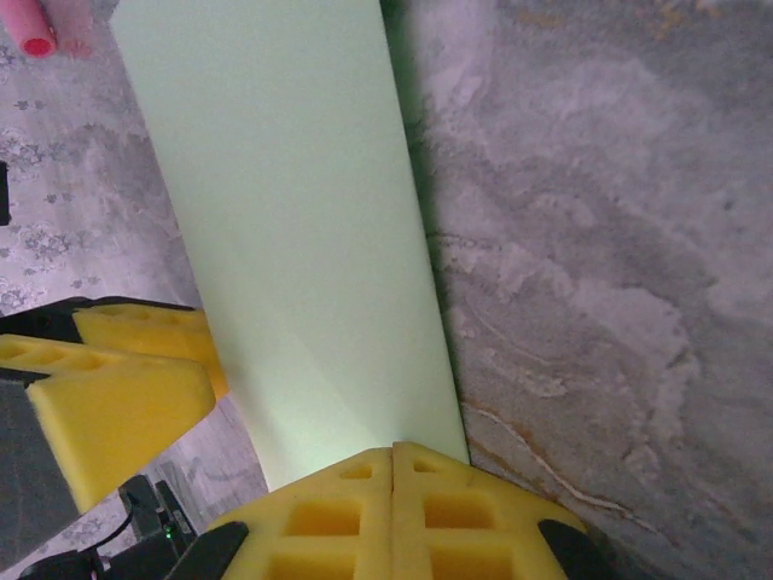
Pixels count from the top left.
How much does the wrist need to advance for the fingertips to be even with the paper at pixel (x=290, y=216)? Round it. 2 centimeters
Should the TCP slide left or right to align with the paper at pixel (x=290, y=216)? left
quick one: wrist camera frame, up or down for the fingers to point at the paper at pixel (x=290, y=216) up
